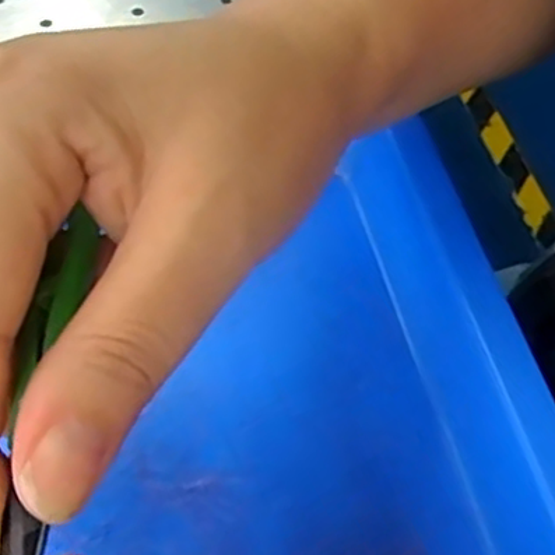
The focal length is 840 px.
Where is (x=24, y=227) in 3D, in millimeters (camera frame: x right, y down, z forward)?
(-41, -9, 139)

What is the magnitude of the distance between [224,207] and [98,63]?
0.033 m

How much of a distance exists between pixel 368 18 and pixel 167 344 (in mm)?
94

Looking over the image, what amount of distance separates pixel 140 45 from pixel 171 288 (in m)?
0.044

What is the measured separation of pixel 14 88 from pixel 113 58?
0.059 feet

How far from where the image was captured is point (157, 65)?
147 mm

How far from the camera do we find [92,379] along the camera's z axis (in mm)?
137

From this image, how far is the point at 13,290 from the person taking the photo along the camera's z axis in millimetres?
139

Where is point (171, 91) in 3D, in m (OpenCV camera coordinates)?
(-0.019, -0.033, 0.146)

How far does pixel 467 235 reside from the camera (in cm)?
26.6

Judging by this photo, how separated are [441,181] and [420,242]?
0.071 ft

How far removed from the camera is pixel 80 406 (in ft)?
0.445

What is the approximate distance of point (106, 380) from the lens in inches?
5.43

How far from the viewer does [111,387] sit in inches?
5.43

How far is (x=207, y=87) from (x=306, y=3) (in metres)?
0.053

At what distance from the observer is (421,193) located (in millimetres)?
264

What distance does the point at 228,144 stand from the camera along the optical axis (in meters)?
0.146

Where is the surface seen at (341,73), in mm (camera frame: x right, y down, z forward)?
(14, -43, 174)
